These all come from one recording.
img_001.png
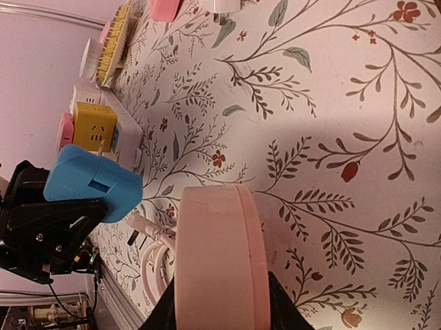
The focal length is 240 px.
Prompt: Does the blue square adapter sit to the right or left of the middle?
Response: left

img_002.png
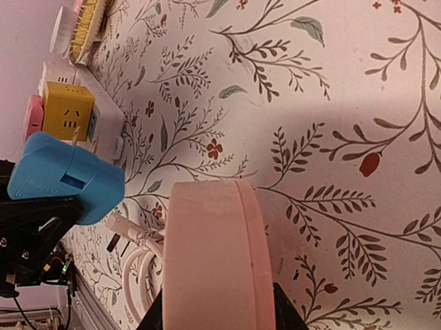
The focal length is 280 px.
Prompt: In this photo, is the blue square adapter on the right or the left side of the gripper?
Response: left

